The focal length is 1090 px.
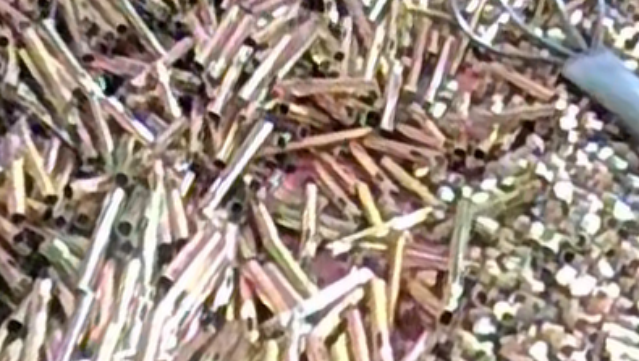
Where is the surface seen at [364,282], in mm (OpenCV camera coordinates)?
(24, 54, 577)

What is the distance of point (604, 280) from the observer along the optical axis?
541mm

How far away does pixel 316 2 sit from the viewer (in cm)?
83.3

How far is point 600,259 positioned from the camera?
0.555 metres

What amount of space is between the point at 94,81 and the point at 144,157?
7.9cm

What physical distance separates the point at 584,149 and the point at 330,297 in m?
0.186

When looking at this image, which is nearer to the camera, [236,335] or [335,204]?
[236,335]

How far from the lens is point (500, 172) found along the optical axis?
654 mm

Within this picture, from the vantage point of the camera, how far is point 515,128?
671 millimetres

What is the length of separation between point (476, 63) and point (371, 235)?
0.197 metres

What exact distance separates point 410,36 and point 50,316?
1.147 ft

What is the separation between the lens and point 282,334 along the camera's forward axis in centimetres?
55.9

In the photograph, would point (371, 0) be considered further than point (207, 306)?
Yes

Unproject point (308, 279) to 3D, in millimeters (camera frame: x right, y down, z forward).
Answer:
(-6, 54, 606)

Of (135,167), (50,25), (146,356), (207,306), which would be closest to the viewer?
(146,356)

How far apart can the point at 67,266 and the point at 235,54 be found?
0.207m

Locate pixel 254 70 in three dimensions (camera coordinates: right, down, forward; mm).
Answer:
(-43, -73, 734)

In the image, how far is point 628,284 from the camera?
547 mm

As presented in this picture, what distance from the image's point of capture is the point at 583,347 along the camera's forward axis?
1.671 feet

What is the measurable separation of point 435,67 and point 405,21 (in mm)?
48

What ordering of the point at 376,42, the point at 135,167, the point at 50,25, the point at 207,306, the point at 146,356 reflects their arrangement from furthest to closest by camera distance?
the point at 376,42
the point at 50,25
the point at 135,167
the point at 207,306
the point at 146,356

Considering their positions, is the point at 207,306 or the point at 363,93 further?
the point at 363,93

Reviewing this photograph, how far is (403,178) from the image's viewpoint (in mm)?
666
